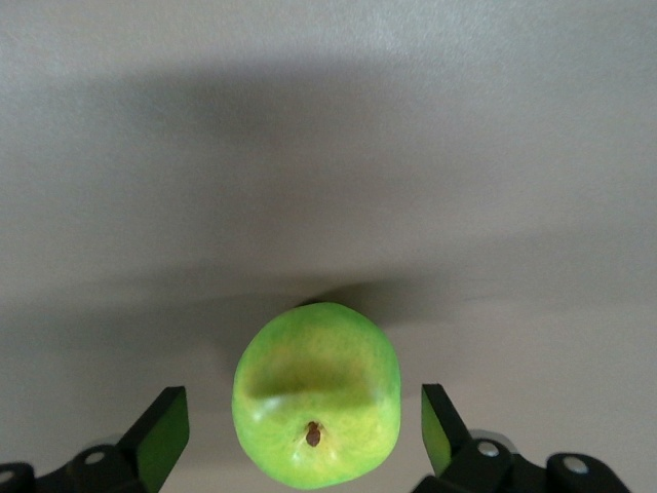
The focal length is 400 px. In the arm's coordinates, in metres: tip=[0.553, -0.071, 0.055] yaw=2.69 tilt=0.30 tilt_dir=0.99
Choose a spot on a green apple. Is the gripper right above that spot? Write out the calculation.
Green apple: at (318, 395)
Spot straight below the gripper: (304, 392)
Gap right in the image ~ 0.006 m
Gap up in the image ~ 0.001 m
Image right, in the arm's axes = (cos(yaw), sin(yaw)) = (cos(2.69), sin(2.69)) = (-0.900, 0.436)
Image up, in the arm's axes = (-sin(yaw), cos(yaw)) = (-0.436, -0.900)
Move = gap right * image right + gap up * image up = 0.006 * (-0.900, 0.436) + 0.001 * (-0.436, -0.900) = (-0.006, 0.002) m
Goal = tip + move = (0.553, -0.071) + (-0.006, 0.002) = (0.547, -0.069) m
Distance to move = sqrt((-0.006)**2 + 0.002**2) = 0.006 m
Lined up (within 0.02 m)? 0.006 < 0.02, so yes
